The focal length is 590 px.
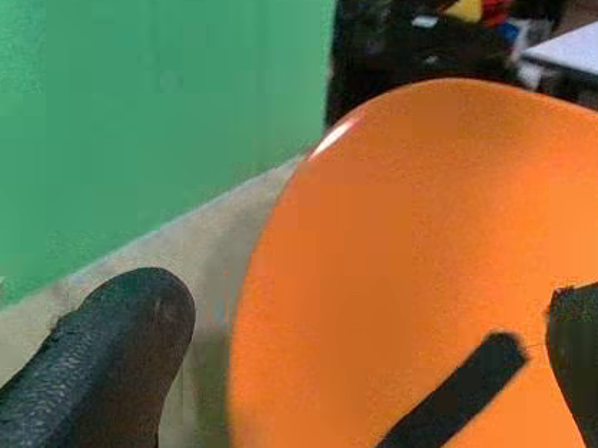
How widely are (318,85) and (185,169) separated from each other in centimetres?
13.6

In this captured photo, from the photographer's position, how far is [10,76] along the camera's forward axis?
10.37 inches

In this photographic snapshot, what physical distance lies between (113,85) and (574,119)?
0.227 metres

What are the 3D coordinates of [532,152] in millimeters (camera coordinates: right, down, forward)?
(108, -33, 267)

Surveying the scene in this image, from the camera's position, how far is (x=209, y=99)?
1.206ft

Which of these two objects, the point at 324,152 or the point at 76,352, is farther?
the point at 324,152

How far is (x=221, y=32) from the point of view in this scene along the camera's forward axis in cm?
35.4

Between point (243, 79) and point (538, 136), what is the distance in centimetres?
19.5

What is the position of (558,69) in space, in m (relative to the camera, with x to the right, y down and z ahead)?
(0.354, -0.210, 0.790)

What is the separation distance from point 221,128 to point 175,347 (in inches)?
11.91

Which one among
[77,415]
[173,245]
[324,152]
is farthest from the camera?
[173,245]

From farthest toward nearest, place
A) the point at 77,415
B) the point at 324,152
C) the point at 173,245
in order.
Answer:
1. the point at 173,245
2. the point at 324,152
3. the point at 77,415

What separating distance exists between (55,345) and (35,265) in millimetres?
257

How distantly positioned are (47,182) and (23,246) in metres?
0.035

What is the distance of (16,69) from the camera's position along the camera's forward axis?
0.265 meters

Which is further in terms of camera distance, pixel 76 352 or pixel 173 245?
pixel 173 245

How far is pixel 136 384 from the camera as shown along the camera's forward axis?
7.8 centimetres

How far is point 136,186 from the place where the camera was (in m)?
0.345

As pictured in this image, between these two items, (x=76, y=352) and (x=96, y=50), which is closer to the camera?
(x=76, y=352)

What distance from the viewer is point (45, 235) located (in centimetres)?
30.6

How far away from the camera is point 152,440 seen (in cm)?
8.5

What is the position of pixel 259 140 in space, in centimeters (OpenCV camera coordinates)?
(-2.7, -5.8, 42.2)

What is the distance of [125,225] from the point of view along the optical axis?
13.71 inches
